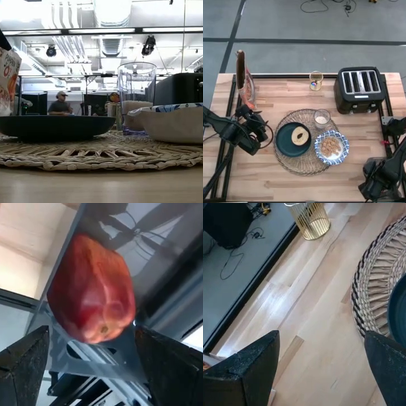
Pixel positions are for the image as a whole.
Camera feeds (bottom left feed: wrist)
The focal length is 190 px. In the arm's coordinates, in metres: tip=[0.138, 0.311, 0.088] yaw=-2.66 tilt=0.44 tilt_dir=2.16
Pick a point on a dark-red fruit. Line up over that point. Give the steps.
Dark-red fruit: at (94, 290)
Spot straight below the gripper: (93, 307)
Gap right in the image ≈ 0.001 m
Gap up in the image ≈ 0.008 m
Image right, in the arm's axes = (cos(yaw), sin(yaw)) = (cos(-2.66), sin(-2.66)) = (-0.886, -0.463)
Image up, in the arm's axes = (-sin(yaw), cos(yaw)) = (0.463, -0.886)
Move = gap right × image right + gap up × image up = 0.001 × (-0.886, -0.463) + 0.008 × (0.463, -0.886) = (0.003, -0.008) m
Target = tip + move = (0.138, 0.311) + (0.003, -0.008) = (0.141, 0.303) m
Distance to move = √(0.003² + (-0.008)²) = 0.009 m
Lined up before moving (within 0.02 m)? 0.009 < 0.02, so yes
